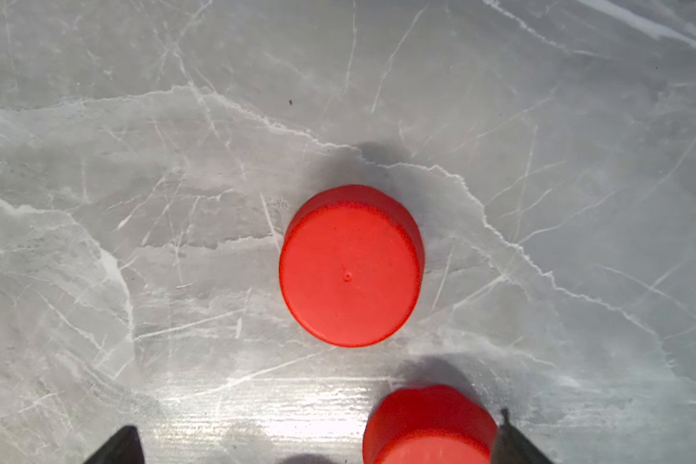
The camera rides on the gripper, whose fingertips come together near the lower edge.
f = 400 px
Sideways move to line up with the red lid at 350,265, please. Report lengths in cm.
Right: 1.4 centimeters.

